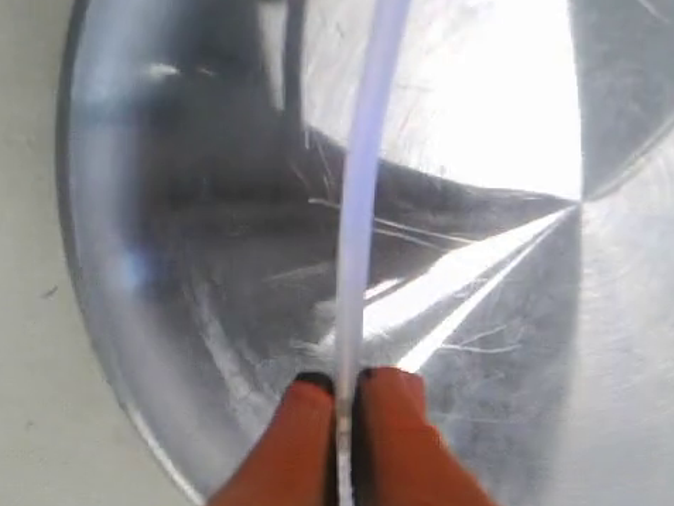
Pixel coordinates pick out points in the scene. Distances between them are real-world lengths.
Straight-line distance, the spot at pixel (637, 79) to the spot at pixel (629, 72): 0.003 metres.
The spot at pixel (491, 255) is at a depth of 0.182 metres.
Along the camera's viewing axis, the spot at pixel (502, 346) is 0.189 metres out.
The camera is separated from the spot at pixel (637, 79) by 0.167 metres.
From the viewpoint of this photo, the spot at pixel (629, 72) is 0.167 metres away.
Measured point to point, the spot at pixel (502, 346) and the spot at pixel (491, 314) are 0.010 metres apart.
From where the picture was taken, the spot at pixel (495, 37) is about 0.165 metres away.
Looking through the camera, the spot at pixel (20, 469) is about 0.207 metres away.
